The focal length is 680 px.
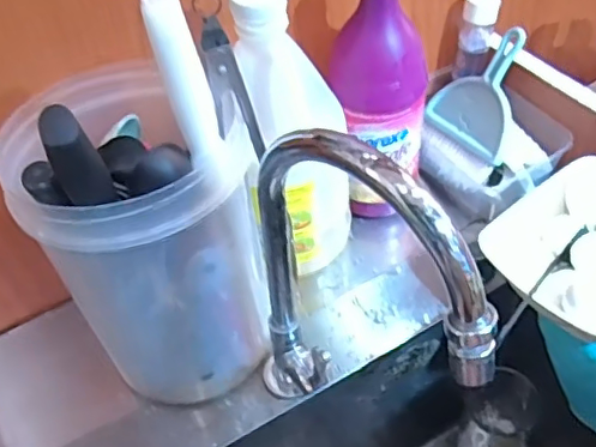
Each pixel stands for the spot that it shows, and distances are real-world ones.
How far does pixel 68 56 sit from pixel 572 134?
456 millimetres

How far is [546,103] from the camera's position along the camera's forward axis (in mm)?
668

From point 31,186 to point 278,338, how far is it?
8.43 inches

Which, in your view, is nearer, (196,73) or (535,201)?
(196,73)

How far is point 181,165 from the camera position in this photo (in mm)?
420

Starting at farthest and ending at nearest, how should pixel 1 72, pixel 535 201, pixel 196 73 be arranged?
pixel 535 201 → pixel 1 72 → pixel 196 73

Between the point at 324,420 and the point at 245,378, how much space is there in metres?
0.205

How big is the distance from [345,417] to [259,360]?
0.689ft

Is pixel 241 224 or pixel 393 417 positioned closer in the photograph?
pixel 241 224

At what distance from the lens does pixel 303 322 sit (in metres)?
0.655

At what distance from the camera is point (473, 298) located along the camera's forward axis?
32.4cm

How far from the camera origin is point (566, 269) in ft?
1.862

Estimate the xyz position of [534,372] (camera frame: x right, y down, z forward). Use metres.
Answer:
(0.224, 0.141, 0.629)

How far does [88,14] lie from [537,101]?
0.423 m

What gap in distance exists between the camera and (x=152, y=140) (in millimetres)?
543

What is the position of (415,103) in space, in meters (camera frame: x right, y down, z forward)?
(0.104, -0.105, 0.607)

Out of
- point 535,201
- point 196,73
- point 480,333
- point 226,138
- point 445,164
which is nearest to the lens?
point 480,333

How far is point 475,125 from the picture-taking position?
684 mm

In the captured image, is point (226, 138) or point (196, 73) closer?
point (196, 73)

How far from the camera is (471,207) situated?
669mm

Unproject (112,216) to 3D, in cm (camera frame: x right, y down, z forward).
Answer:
(-10.9, -0.4, 40.4)

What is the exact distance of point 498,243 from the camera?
23.97 inches

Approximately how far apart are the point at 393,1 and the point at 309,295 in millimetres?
273
